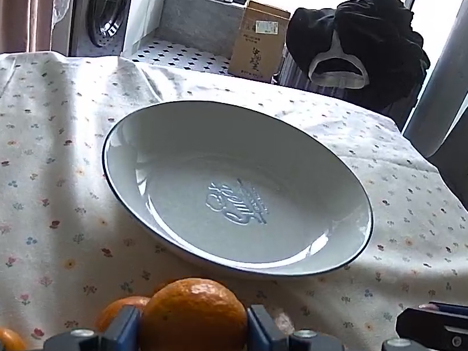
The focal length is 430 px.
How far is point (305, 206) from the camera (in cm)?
34.9
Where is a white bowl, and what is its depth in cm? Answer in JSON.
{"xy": [240, 190], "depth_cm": 35.2}
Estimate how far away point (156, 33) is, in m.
2.75
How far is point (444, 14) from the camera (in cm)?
132.3
